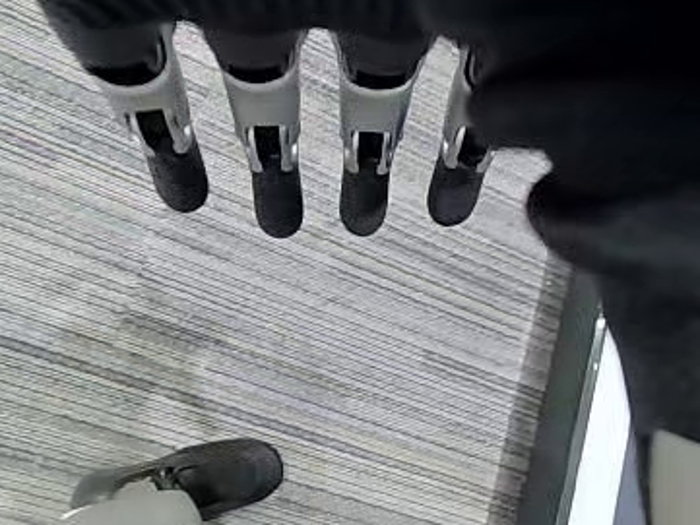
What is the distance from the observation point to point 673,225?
55 mm

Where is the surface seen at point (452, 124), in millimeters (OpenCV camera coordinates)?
(26, -34, 159)

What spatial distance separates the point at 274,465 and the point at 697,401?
52.6 centimetres

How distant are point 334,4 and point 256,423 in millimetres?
525

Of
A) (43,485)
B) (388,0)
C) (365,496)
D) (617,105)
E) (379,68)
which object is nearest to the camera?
(617,105)

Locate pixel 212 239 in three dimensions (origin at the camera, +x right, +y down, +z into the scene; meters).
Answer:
(-0.132, -0.021, 0.588)

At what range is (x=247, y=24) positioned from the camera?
83 mm

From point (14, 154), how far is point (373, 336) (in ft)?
1.21

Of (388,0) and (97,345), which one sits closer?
(388,0)

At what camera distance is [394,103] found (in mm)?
156

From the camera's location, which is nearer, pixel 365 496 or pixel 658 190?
pixel 658 190

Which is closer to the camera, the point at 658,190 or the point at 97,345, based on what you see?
the point at 658,190

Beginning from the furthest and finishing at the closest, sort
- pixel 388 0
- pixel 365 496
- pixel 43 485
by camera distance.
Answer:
pixel 365 496
pixel 43 485
pixel 388 0

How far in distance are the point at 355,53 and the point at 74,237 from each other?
489 mm

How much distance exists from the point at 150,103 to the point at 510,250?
0.58m

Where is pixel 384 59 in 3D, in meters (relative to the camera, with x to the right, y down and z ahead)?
(0.007, -0.042, 0.133)

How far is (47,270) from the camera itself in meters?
0.54

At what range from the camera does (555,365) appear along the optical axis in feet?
2.15

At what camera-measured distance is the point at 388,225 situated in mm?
644

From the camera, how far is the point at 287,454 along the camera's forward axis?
22.20 inches

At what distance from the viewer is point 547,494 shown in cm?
54.6

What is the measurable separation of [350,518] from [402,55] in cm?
52.5

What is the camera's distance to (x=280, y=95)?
15.2cm
